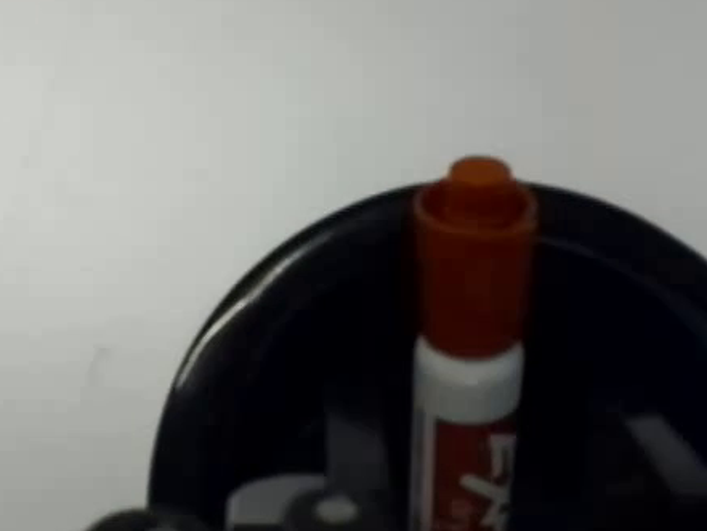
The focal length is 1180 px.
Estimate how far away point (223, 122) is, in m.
0.29
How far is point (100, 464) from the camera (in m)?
0.27
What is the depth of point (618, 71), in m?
0.29
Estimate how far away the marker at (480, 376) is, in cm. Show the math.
Real size ≈ 1.7 cm
Endpoints: (414, 376), (522, 377)
Size in pixels = √((522 − 414)² + (377 − 376)²) = 108 px
Distance from the camera = focal length × real size / size in pixels = 1180 × 1.7 / 108 = 18.6 cm
